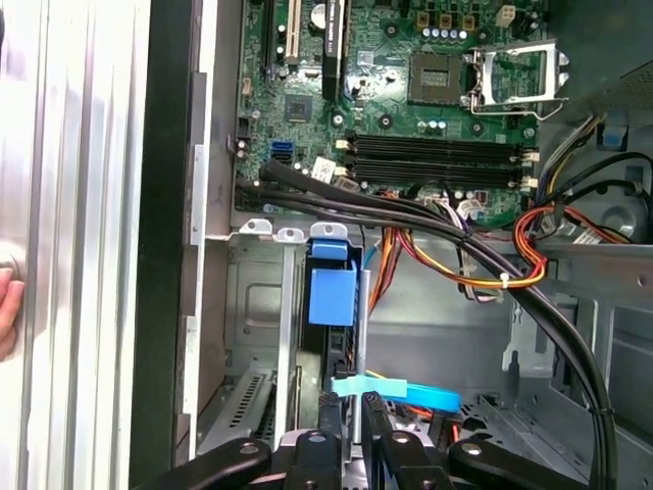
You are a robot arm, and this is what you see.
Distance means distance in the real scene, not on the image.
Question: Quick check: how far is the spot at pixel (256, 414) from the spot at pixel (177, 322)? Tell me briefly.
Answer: Around 0.112 m.

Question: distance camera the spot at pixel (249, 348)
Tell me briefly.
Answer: Roughly 0.343 m from the viewpoint.

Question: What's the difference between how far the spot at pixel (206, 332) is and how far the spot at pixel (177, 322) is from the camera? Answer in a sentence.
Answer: The spot at pixel (206, 332) sits 0.101 m further back.

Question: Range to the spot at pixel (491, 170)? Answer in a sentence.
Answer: The camera is 0.323 m from the spot at pixel (491, 170).

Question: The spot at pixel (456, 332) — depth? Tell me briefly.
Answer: Around 0.350 m.

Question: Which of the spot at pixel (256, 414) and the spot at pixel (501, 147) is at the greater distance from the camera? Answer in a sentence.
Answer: It would be the spot at pixel (501, 147).

